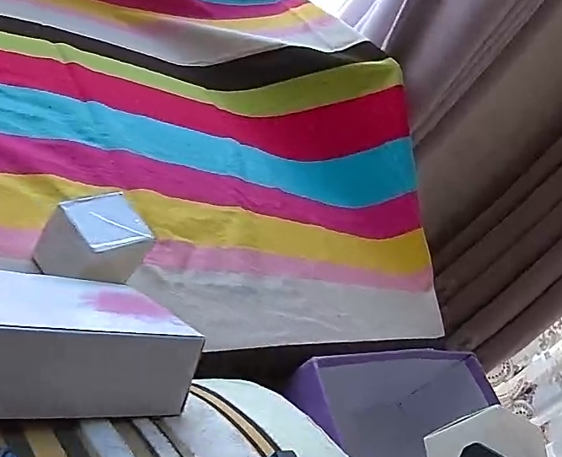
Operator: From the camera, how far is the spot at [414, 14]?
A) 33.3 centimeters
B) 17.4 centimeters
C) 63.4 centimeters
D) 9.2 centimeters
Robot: C) 63.4 centimeters
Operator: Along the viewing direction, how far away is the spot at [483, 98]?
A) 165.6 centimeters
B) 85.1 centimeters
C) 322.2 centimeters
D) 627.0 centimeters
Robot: B) 85.1 centimeters
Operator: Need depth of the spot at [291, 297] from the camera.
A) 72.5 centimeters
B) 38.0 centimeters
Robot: B) 38.0 centimeters
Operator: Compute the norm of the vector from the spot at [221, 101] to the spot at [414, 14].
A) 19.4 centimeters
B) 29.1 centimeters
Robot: B) 29.1 centimeters
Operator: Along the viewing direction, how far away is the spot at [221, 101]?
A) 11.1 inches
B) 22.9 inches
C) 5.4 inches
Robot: B) 22.9 inches
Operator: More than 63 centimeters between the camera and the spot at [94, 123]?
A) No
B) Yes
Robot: A) No
